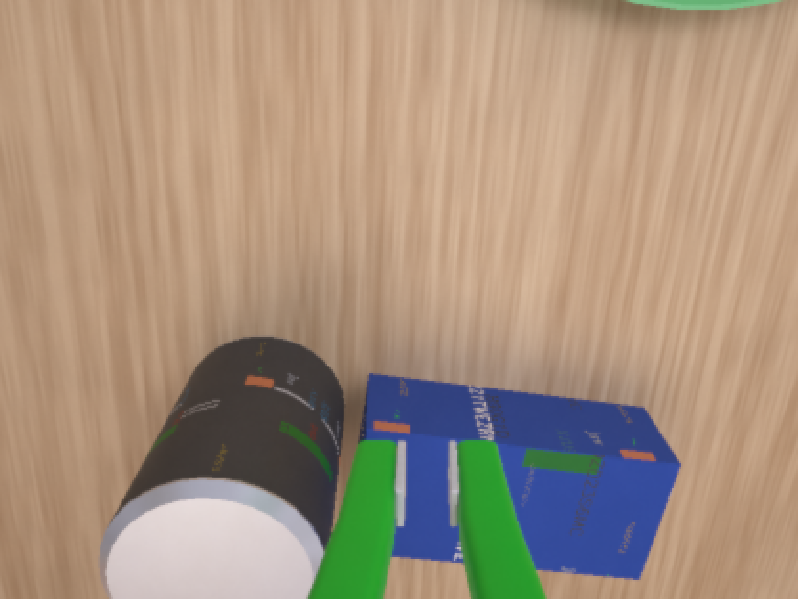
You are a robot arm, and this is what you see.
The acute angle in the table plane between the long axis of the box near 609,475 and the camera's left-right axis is 9 deg.
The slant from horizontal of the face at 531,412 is 90 deg.
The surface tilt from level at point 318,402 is 90 deg.
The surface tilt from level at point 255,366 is 90 deg.
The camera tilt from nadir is 23 deg.
